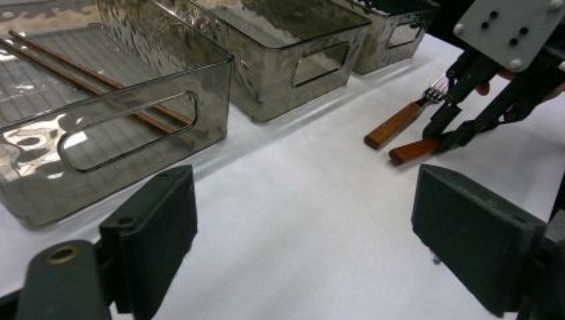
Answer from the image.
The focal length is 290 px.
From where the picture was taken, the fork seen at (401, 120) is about 30.4 centimetres away.
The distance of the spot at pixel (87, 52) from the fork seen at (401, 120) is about 34.5 centimetres.
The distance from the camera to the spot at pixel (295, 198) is 22.3 centimetres.
